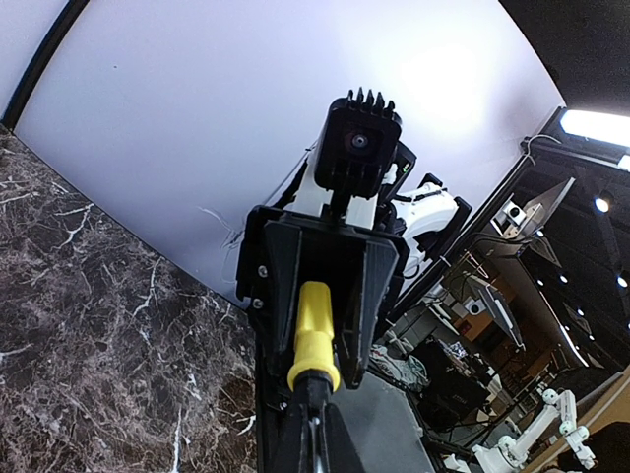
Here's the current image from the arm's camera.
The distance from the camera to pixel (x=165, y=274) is 58.2 cm.
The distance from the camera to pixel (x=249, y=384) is 50.4 cm.
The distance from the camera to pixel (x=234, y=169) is 65.3 cm.
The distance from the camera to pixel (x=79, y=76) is 54.0 cm.
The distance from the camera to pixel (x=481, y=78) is 63.7 cm.
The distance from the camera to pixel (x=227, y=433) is 38.4 cm.
